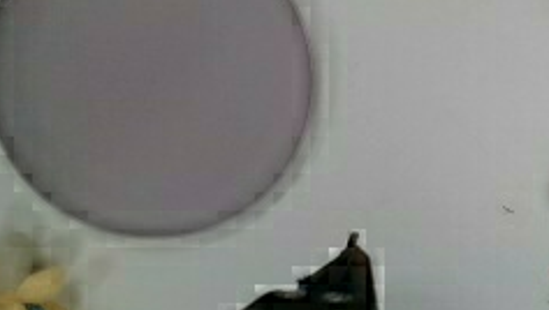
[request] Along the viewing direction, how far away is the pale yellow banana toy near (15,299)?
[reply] 54.5 centimeters.
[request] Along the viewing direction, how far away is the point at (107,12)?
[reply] 53.0 centimeters.
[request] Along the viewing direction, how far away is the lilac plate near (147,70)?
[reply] 53.4 centimeters.
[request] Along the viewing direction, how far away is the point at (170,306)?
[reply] 55.2 centimeters.
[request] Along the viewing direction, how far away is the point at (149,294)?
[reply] 55.3 centimeters.
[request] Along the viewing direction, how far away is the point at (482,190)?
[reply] 54.3 centimeters.
